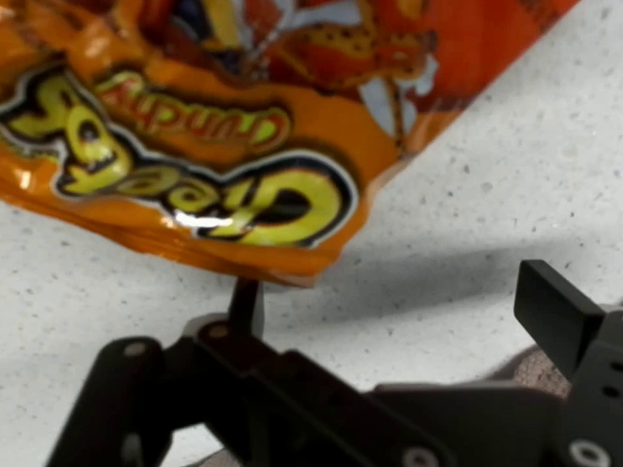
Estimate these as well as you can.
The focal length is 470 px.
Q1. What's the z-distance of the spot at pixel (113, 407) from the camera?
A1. Around 8.7 centimeters

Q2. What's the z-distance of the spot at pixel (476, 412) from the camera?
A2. Around 8.8 centimeters

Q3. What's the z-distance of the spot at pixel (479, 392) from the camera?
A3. Around 9.4 centimeters

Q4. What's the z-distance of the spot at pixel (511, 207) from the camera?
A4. Around 15.6 centimeters

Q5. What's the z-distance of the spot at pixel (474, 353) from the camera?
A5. Around 20.7 centimeters

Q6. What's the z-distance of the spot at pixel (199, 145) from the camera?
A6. Around 9.5 centimeters

